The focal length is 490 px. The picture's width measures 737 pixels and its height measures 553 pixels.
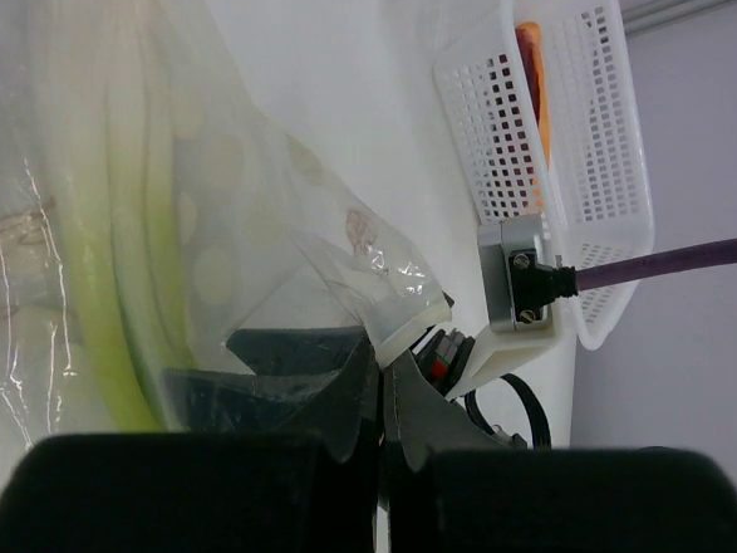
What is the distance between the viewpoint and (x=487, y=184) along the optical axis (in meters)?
0.476

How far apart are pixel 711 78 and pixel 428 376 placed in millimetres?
733

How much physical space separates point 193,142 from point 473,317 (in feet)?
1.067

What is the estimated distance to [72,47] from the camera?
0.258 metres

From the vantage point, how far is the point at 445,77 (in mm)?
454

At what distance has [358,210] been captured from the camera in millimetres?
392

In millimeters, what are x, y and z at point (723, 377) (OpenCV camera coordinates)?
(452, 128, 605)

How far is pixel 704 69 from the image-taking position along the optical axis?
0.675 m

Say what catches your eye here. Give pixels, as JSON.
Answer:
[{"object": "clear bag", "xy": [221, 210]}]

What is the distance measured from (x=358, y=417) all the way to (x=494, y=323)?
105mm

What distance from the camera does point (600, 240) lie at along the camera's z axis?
2.080ft

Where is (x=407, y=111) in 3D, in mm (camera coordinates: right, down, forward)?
(35, -148, 442)

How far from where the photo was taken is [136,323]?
25.8cm

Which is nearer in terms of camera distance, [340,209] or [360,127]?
[340,209]

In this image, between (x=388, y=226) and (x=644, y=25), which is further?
(x=644, y=25)

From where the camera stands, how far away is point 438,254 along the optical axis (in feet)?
1.552

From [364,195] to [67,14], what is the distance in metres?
0.223

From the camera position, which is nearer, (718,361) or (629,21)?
(718,361)
